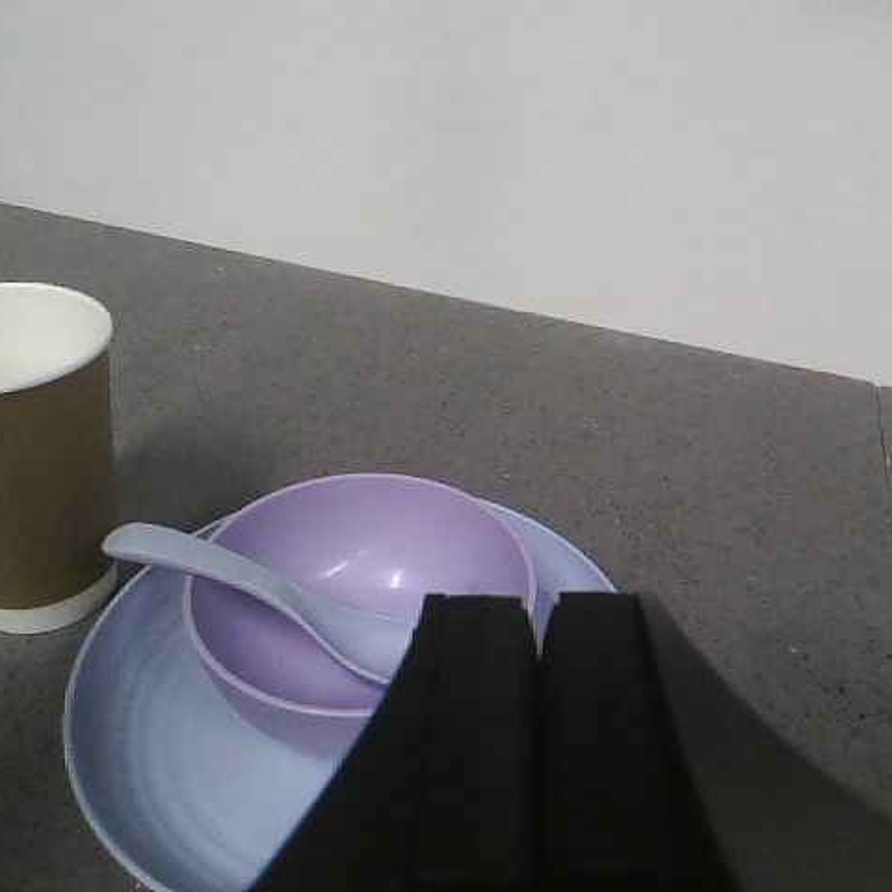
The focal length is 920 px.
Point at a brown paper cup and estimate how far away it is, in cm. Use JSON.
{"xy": [23, 456], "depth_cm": 34.8}
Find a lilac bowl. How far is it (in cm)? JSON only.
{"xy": [357, 580], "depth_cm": 41.0}
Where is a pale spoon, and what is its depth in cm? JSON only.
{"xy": [251, 591], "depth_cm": 35.2}
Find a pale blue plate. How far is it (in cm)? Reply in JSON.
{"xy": [149, 744], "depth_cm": 34.2}
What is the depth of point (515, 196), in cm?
67.3
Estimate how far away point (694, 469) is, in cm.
55.4
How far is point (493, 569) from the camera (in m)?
0.395
